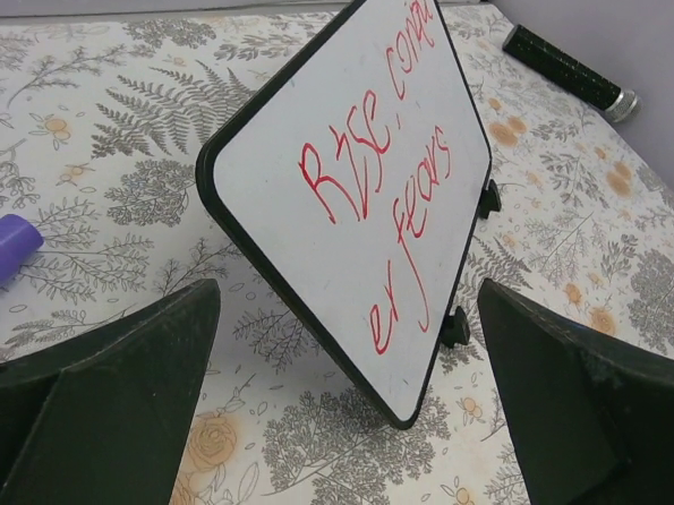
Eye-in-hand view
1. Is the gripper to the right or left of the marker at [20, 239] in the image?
right
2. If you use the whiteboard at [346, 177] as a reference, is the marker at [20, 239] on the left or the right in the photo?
left
